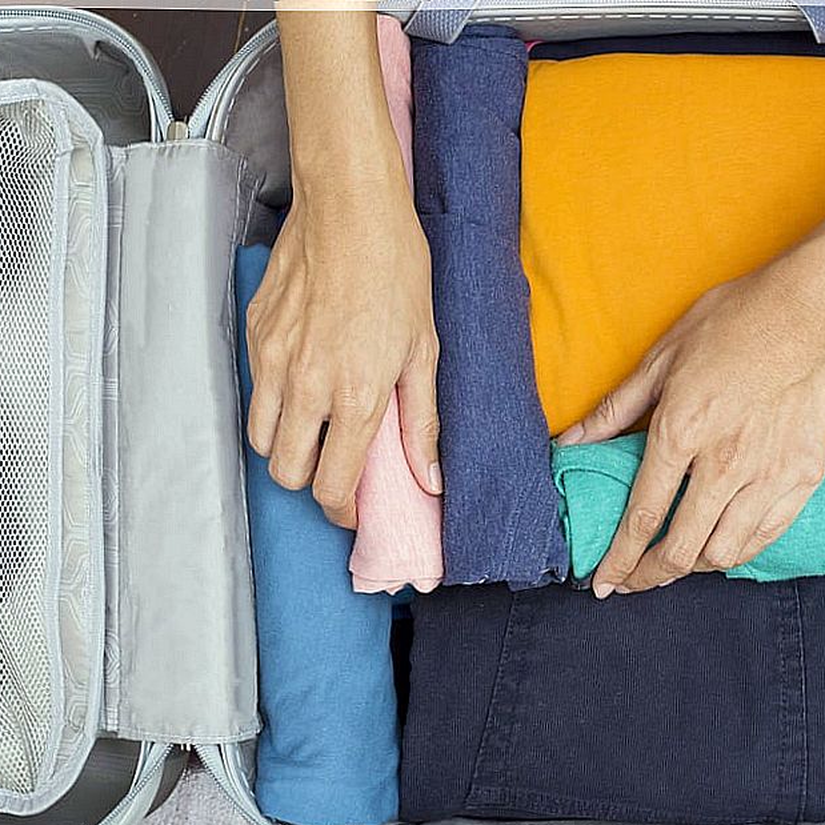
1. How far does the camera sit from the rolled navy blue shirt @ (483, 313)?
The camera is 854 mm from the rolled navy blue shirt @ (483, 313).
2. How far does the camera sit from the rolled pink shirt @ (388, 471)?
The camera is 844 mm from the rolled pink shirt @ (388, 471).
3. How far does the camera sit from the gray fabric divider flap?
The camera is 888 mm from the gray fabric divider flap.
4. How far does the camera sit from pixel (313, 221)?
The camera is 823 mm from pixel (313, 221).
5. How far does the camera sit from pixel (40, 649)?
The camera is 879 mm from pixel (40, 649).
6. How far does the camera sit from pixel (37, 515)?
The camera is 874 mm from pixel (37, 515).
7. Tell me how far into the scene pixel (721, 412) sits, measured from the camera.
830 mm.
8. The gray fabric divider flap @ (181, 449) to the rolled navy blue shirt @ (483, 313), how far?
Close to 178 mm.
